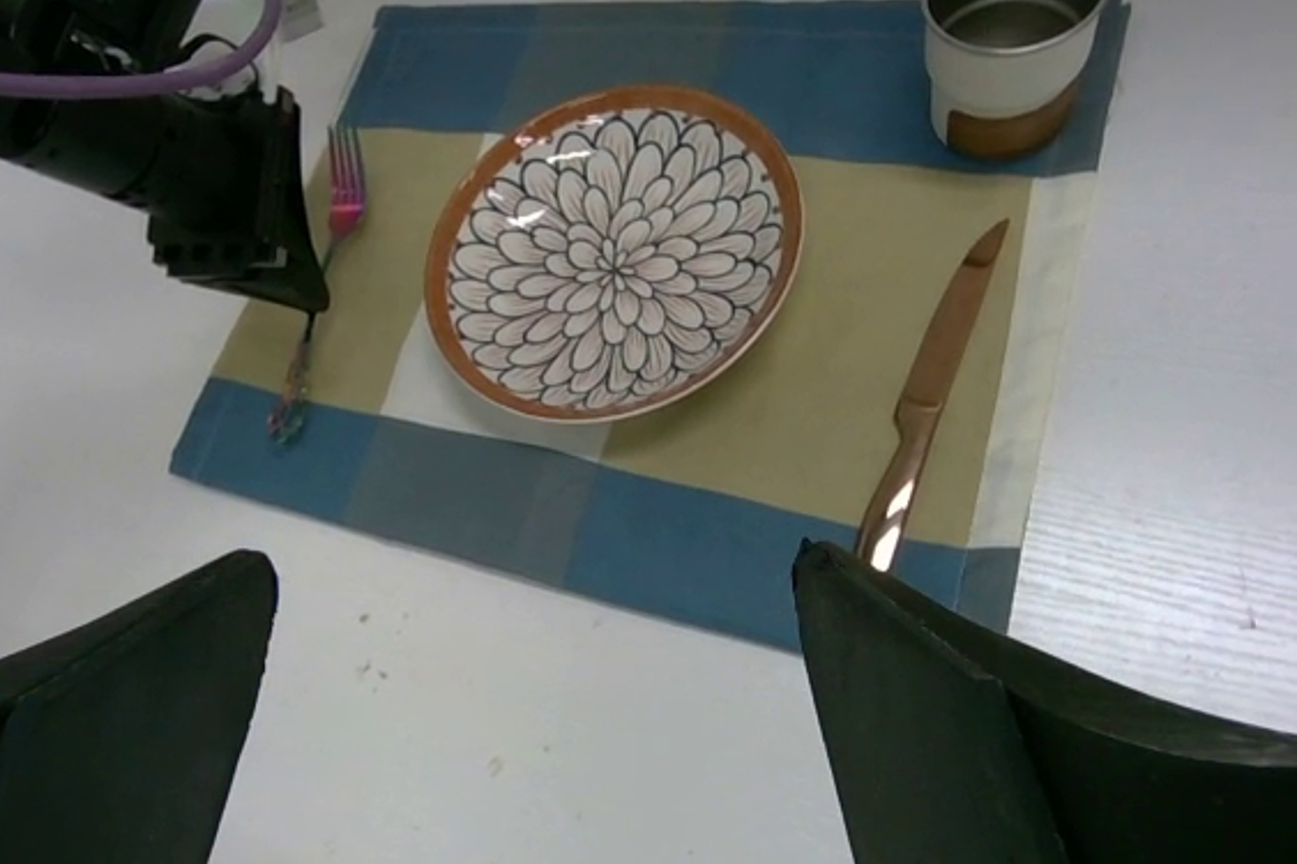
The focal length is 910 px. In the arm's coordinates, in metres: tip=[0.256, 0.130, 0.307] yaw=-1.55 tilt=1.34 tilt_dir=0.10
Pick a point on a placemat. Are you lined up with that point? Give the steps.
Placemat: at (676, 512)
Going straight down, the gripper lands at: (768, 764)
Gap right in the image ~ -0.031 m
Gap up in the image ~ 0.118 m
Image right, in the arm's axes = (cos(yaw), sin(yaw)) = (cos(-1.55), sin(-1.55)) = (0.021, -1.000)
Image up, in the arm's axes = (-sin(yaw), cos(yaw)) = (1.000, 0.021)
Move = gap right * image right + gap up * image up = -0.031 * (0.021, -1.000) + 0.118 * (1.000, 0.021) = (0.117, 0.033) m
Target = tip + move = (0.256, 0.130) + (0.117, 0.033) = (0.373, 0.163) m
Distance to move = sqrt(0.117**2 + 0.033**2) = 0.122 m
Lined up (within 0.02 m)? 0.122 >= 0.02, so no
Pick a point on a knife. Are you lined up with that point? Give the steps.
Knife: at (941, 351)
Going straight down, the gripper lands at: (768, 764)
Gap right in the image ~ 0.102 m
Gap up in the image ~ 0.180 m
Image right, in the arm's axes = (cos(yaw), sin(yaw)) = (cos(-1.55), sin(-1.55)) = (0.021, -1.000)
Image up, in the arm's axes = (-sin(yaw), cos(yaw)) = (1.000, 0.021)
Move = gap right * image right + gap up * image up = 0.102 * (0.021, -1.000) + 0.180 * (1.000, 0.021) = (0.182, -0.098) m
Target = tip + move = (0.256, 0.130) + (0.182, -0.098) = (0.438, 0.032) m
Distance to move = sqrt(0.182**2 + (-0.098)**2) = 0.207 m
Lined up (within 0.02 m)? 0.207 >= 0.02, so no
